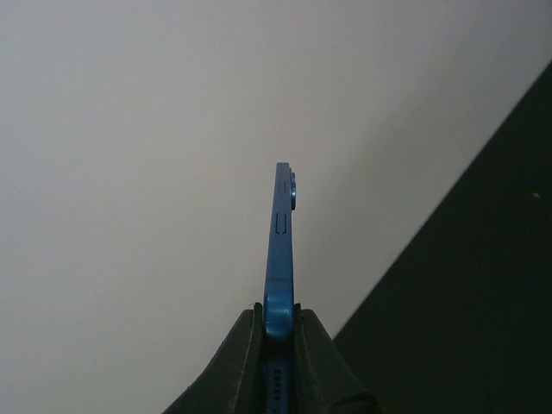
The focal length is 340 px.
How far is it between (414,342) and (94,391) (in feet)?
1.621

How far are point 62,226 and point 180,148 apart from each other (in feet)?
0.580

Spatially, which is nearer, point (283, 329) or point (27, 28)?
point (283, 329)

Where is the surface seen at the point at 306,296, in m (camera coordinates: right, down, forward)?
(0.051, 0.152, 0.592)

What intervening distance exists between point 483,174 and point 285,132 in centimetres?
37.2

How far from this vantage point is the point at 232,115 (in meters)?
0.459

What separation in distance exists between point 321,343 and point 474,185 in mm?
632

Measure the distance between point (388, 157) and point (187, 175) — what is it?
0.329 metres

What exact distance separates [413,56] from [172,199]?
428 millimetres

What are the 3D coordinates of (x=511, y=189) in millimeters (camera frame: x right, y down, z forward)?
(377, -32, 540)

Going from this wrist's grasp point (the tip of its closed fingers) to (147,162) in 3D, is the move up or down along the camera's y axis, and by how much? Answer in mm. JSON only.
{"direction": "up", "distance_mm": 94}

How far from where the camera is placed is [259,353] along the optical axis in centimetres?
7.1

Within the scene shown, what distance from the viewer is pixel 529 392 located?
1.261 feet

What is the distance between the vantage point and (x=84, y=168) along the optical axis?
412 mm

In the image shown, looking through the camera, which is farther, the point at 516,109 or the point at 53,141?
the point at 516,109

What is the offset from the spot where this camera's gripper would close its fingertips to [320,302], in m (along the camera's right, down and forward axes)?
(0.077, 0.134, 0.512)

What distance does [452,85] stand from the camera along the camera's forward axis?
0.570 meters

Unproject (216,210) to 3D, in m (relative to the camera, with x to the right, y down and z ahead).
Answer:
(-0.088, 0.001, 0.487)

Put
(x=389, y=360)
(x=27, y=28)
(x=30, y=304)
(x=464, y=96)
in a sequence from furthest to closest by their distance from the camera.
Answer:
(x=464, y=96) > (x=389, y=360) > (x=30, y=304) > (x=27, y=28)

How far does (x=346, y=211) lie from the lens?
56.9 cm

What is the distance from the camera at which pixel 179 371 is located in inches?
21.65

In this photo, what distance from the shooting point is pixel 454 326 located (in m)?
0.487

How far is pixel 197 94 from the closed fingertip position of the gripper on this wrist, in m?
0.399

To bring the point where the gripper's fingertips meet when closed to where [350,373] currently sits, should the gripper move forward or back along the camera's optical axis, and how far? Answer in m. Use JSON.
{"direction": "back", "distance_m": 0.037}

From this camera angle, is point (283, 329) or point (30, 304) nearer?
point (283, 329)

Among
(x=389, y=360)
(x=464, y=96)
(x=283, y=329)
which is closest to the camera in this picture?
(x=283, y=329)

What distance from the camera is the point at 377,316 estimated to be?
59.8 cm
